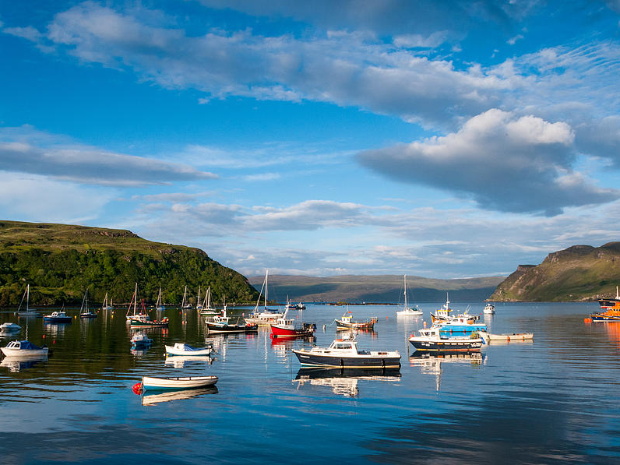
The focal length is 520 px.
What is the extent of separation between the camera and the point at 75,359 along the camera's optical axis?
244 ft

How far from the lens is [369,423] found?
37285 mm

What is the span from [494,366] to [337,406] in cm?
3359

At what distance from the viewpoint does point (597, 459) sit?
28573 millimetres

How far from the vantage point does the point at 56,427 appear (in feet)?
119

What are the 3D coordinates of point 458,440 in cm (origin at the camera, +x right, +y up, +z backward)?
(926, -1301, -3242)

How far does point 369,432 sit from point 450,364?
39.2 meters

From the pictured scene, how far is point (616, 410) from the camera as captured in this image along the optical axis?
1582 inches

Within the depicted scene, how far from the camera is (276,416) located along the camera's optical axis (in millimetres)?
39541

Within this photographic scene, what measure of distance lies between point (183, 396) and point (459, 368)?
117 feet

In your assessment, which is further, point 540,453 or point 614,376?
point 614,376

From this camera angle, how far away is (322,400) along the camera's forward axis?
45.7 meters

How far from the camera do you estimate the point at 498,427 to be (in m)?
35.7

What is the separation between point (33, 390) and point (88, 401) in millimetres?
8918

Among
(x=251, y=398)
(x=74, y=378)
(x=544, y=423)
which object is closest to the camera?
(x=544, y=423)

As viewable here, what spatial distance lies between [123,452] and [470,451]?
20148 millimetres

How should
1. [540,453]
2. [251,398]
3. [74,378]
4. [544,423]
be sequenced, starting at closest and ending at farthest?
[540,453] → [544,423] → [251,398] → [74,378]

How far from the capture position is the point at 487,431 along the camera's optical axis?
34413mm

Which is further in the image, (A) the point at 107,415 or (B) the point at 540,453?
(A) the point at 107,415

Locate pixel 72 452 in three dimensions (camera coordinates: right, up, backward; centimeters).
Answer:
(-1381, -1284, -3085)

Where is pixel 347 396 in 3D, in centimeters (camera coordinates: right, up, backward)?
(347, -1498, -4775)

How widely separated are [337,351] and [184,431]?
30.1 m

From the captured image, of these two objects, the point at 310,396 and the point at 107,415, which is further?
the point at 310,396
